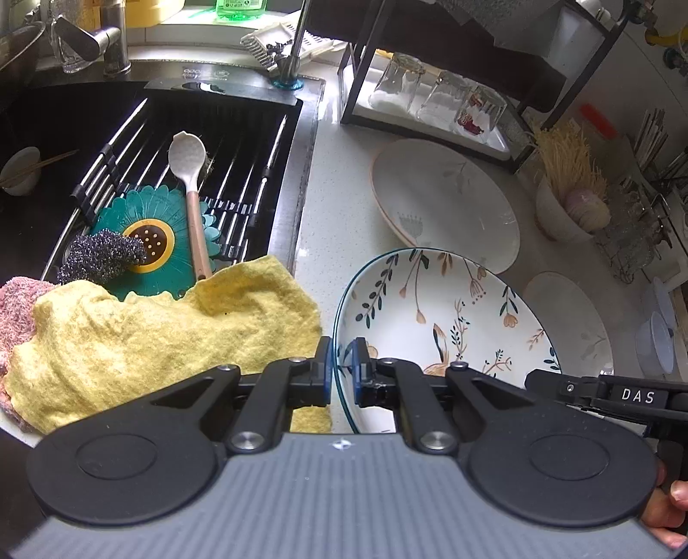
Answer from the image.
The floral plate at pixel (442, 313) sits 230 millimeters from the camera.
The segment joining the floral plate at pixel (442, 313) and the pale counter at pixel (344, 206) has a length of 149 millimeters.
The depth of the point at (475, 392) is 80 millimeters.
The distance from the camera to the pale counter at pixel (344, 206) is 319 millimeters.
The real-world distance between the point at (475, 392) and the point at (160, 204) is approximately 392 millimeters.
